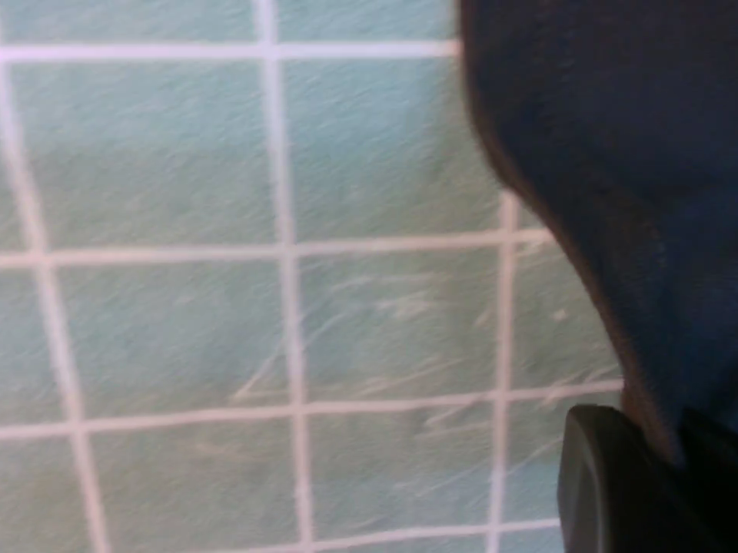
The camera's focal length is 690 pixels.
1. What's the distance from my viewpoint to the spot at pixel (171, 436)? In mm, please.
about 157 millimeters
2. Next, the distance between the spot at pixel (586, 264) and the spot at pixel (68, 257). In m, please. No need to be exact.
about 0.11 meters
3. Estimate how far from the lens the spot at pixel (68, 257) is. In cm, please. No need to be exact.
about 14 centimeters
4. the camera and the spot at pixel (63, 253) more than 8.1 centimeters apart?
yes
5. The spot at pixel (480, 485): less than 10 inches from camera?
yes
